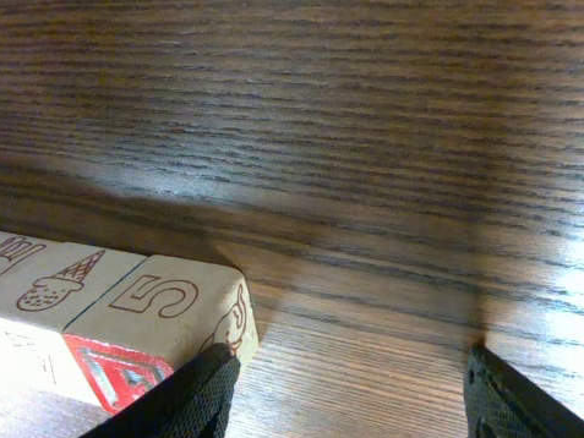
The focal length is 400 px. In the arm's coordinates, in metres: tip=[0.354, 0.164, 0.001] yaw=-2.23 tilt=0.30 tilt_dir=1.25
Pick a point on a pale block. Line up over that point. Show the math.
Pale block: pixel (174, 310)
Spot straight below the gripper: (358, 331)
Error right in the image ≈ -0.039 m
Error up in the image ≈ 0.013 m
Image right, in the arm's axes = (cos(yaw), sin(yaw)) = (cos(-2.23), sin(-2.23)) = (-0.612, -0.790)
Image up, in the arm's axes = (-sin(yaw), cos(yaw)) = (0.790, -0.612)
Move = error right * image right + error up * image up = -0.039 * (-0.612, -0.790) + 0.013 * (0.790, -0.612) = (0.034, 0.023) m
Goal = tip + move = (0.354, 0.164) + (0.034, 0.023) = (0.388, 0.187) m
Length of the move = sqrt(0.034^2 + 0.023^2) = 0.041 m
Lined up before the move (within 0.02 m)? 0.041 >= 0.02, so no
